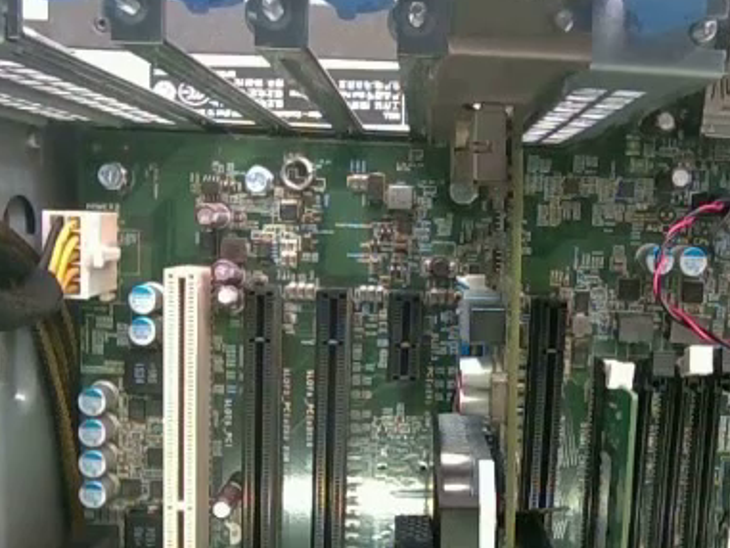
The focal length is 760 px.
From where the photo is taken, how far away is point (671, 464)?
0.214m

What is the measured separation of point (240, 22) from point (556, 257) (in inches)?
5.06

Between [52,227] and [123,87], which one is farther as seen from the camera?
[52,227]

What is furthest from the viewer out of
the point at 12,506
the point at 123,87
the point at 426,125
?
the point at 12,506

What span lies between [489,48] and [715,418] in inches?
6.08

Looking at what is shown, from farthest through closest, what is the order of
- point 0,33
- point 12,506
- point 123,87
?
point 12,506 → point 123,87 → point 0,33

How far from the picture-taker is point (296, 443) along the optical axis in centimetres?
22.4

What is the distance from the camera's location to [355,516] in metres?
0.224

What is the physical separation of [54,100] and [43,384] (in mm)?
91

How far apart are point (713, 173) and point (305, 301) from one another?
0.403ft

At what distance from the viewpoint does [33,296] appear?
179mm

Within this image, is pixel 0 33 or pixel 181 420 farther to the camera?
pixel 181 420

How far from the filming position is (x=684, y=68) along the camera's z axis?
10.5 cm

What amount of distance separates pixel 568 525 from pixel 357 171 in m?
0.121

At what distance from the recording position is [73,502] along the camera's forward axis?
0.227 metres

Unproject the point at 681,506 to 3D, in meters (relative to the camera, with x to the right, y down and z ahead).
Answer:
(0.094, 0.070, 0.215)

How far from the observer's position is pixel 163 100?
0.573 feet

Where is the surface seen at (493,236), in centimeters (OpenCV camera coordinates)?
(3.7, -1.1, 21.6)

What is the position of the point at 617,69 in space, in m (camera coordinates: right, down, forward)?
(0.036, -0.029, 0.105)

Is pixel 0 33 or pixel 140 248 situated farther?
pixel 140 248

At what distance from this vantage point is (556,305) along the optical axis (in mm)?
211

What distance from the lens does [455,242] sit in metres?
0.217

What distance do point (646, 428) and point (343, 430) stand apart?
0.089 meters
